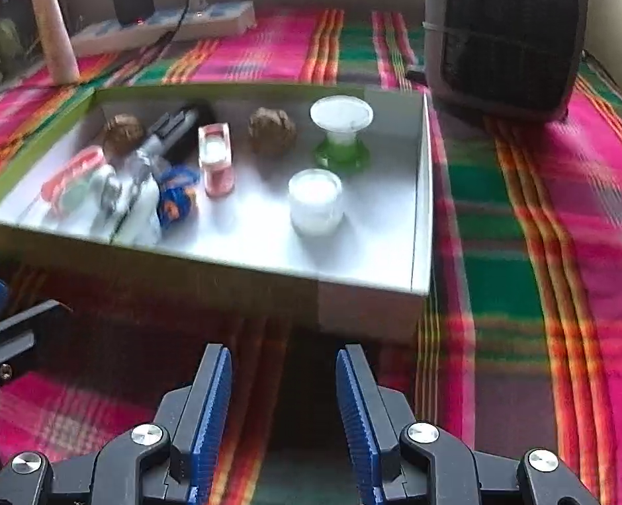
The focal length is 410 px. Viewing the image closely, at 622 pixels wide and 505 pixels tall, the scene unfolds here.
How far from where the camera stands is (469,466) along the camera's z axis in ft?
0.224

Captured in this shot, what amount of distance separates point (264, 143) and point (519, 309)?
16.0cm

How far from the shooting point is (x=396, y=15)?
46.0 cm

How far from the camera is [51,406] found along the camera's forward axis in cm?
13.8

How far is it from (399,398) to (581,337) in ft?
0.384

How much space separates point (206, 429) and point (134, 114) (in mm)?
264

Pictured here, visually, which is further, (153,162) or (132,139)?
(132,139)

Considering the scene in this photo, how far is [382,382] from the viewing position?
14.7 centimetres

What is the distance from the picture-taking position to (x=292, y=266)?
0.606ft

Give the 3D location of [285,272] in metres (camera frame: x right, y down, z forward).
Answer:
(-0.009, 0.007, 0.137)

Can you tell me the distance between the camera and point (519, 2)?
20.3 cm

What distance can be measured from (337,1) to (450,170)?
0.421 m

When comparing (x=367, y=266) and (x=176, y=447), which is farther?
(x=367, y=266)

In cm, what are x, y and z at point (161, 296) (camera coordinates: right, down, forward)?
(-6.7, 2.0, 17.4)

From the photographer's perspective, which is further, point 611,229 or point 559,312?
point 611,229

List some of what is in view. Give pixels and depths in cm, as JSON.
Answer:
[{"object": "white-and-green spool", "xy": [341, 131], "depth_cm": 20.5}, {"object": "shallow green box", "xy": [368, 303], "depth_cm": 13.9}, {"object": "grey fan heater", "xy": [504, 26], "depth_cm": 21.8}, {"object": "small white jar", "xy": [315, 200], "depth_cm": 19.1}]

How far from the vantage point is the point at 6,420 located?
13.1 centimetres

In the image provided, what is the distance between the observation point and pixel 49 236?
161mm
